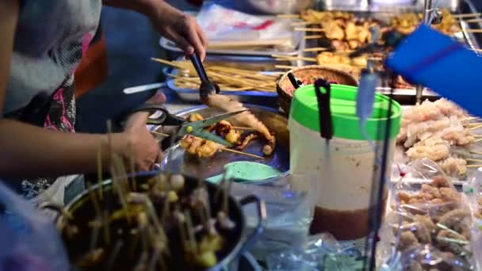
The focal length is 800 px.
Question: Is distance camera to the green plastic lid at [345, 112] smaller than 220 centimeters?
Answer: yes

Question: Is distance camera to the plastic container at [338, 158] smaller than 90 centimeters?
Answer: no

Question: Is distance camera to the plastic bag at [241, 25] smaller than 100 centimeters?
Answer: no

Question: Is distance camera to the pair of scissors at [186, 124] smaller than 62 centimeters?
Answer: no

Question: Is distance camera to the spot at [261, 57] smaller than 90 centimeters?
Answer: no

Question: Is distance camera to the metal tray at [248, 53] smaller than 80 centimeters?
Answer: no

